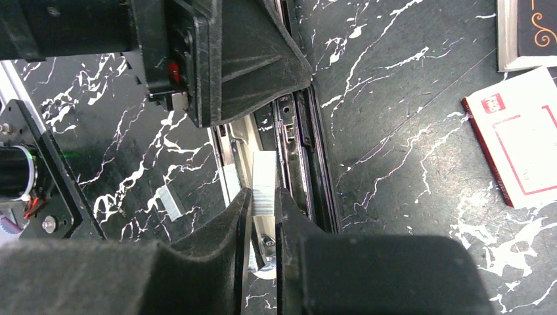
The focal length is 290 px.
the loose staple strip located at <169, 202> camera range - 25.2 cm
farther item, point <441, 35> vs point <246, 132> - Point <246, 132>
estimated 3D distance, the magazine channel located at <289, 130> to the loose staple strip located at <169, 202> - 13.0 cm
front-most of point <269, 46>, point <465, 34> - Point <269, 46>
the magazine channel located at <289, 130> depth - 20.0 cm
